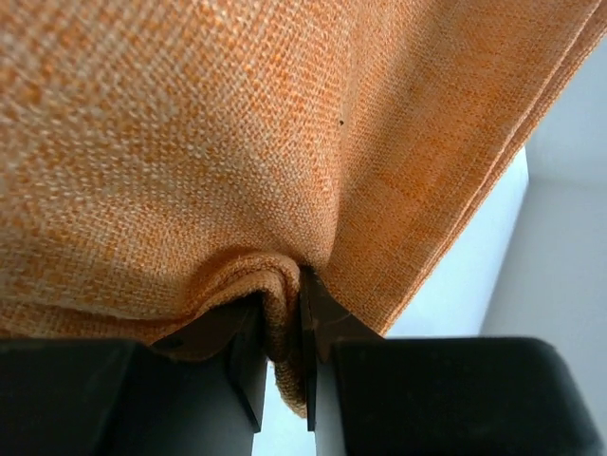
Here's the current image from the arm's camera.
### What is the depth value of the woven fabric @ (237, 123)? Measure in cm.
roughly 9.5 cm

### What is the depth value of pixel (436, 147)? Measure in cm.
roughly 14.6 cm

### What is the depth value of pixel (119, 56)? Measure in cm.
roughly 7.9 cm

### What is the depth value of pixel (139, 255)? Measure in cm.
roughly 9.6 cm

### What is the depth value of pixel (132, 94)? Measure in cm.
roughly 8.2 cm

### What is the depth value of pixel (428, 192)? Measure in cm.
roughly 14.7 cm

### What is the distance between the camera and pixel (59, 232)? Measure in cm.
roughly 8.2 cm

